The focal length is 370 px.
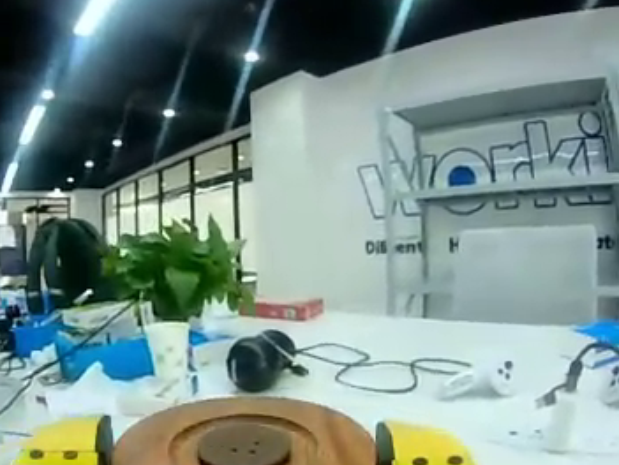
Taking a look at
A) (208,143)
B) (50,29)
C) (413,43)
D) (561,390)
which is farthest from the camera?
(208,143)

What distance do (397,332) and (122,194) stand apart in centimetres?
583.9

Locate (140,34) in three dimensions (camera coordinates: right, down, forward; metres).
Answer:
(-1.291, -1.616, 2.482)

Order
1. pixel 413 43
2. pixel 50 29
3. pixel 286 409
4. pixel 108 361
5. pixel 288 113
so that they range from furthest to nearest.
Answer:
pixel 288 113 > pixel 413 43 > pixel 50 29 > pixel 108 361 > pixel 286 409

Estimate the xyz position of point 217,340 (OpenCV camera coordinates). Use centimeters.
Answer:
(-17.1, 20.7, 67.9)

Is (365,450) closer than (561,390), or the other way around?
(365,450)

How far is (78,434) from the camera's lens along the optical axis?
6.9 centimetres

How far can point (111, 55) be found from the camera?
266.5cm

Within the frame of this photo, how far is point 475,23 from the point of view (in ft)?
7.661

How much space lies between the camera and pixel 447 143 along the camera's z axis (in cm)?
253.5

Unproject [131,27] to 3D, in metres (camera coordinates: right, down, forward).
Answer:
(-1.315, -1.624, 2.360)

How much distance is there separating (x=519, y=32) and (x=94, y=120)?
436.0cm

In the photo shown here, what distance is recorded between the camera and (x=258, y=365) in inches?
21.45

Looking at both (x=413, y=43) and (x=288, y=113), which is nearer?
(x=413, y=43)

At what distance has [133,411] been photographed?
0.430 meters

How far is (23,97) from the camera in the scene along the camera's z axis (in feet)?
9.211

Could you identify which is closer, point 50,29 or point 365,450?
point 365,450

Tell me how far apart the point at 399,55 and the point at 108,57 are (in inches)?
96.82

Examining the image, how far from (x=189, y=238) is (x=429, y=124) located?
7.087 ft

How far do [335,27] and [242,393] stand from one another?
2.955 m

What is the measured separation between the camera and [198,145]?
4975 mm

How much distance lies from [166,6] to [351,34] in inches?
59.28

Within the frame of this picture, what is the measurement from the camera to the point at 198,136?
4733 mm
